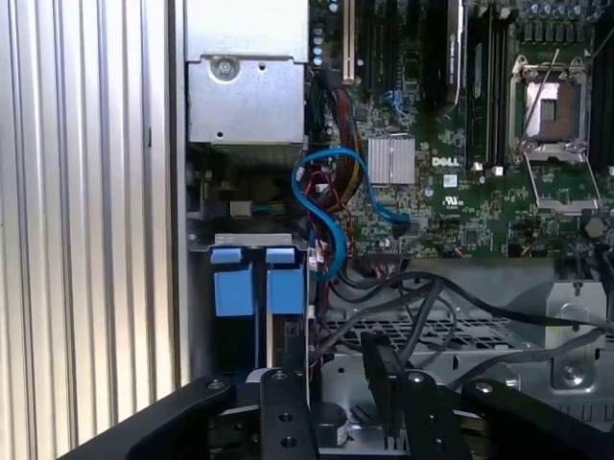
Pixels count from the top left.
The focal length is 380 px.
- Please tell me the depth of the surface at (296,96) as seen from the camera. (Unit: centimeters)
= 20.6
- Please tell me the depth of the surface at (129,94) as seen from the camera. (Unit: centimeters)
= 35.9
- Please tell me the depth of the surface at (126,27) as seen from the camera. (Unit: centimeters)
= 35.5
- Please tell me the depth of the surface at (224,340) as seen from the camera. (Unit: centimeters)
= 32.4
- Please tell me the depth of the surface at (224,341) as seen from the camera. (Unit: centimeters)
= 32.2
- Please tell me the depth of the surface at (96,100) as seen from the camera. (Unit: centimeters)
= 35.6
